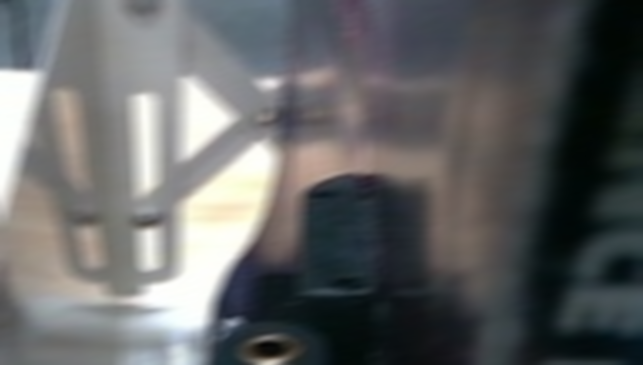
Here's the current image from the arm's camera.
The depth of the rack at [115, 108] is 21.4 cm.
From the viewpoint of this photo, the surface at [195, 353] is 28.9 cm away.
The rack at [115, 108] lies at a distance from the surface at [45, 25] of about 126.5 cm.
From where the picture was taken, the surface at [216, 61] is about 21.4 cm away.
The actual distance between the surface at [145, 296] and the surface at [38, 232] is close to 16.1 cm.
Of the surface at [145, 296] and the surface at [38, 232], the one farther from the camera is the surface at [145, 296].
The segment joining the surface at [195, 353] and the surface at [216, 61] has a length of 12.9 cm.
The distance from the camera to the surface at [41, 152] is 14.3 cm.
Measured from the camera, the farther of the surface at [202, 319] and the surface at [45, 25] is the surface at [45, 25].
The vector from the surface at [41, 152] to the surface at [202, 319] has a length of 16.9 cm.
